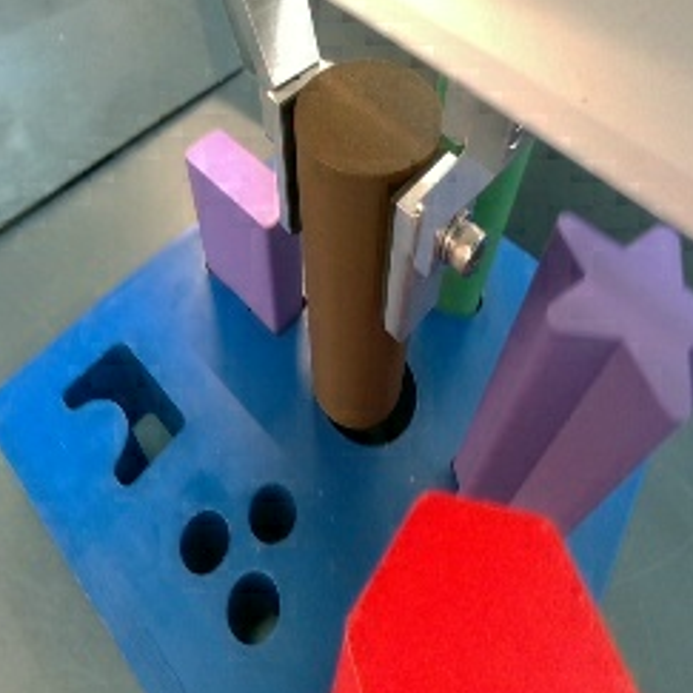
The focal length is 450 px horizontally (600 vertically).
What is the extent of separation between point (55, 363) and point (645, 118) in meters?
0.221

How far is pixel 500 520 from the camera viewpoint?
73 millimetres

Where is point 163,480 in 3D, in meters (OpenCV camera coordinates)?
(-0.073, 0.040, 0.175)

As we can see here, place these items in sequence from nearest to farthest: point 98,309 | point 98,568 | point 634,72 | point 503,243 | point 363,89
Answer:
1. point 634,72
2. point 363,89
3. point 98,568
4. point 98,309
5. point 503,243

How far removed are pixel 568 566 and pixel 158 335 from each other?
0.187m

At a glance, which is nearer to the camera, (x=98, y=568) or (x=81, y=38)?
(x=98, y=568)

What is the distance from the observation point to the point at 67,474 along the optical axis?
0.173m

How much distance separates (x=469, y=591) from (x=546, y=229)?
0.264 m

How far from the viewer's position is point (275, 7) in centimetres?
11.8

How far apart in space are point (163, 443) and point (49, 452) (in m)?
0.061

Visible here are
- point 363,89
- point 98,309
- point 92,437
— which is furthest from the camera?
point 98,309

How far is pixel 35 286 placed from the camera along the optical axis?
0.908 feet

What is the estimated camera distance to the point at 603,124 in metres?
0.065

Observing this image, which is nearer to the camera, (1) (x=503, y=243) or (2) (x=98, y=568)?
(2) (x=98, y=568)

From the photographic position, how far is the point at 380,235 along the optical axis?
11.9cm

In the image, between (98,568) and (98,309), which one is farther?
(98,309)

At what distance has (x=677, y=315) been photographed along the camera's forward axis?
0.314 ft

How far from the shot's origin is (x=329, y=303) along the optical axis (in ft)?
0.460

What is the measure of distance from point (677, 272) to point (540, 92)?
5.8 centimetres

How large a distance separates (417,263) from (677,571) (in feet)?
0.683

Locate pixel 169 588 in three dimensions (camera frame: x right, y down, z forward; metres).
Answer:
(-0.063, 0.065, 0.157)

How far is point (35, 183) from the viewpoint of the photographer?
0.305 meters

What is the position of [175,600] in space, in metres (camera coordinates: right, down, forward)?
(-0.061, 0.068, 0.156)
